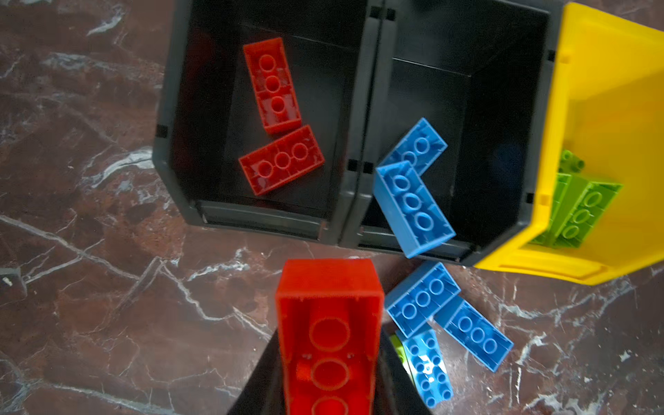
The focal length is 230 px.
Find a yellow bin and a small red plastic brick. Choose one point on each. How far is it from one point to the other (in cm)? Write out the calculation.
Yellow bin: at (605, 113), depth ≈ 20.5 cm
Small red plastic brick: at (264, 54), depth ≈ 19.1 cm
Gap across the image ≈ 30.0 cm
Depth gap = 20.5 - 19.1 = 1.4 cm
Total distance = √(gap across the image² + depth gap²) = √(30.0² + 1.4²) = 30.0 cm
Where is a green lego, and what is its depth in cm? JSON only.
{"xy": [589, 197], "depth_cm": 19.8}
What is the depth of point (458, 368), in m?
0.237
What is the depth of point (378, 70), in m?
0.144
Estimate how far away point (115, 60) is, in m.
0.204
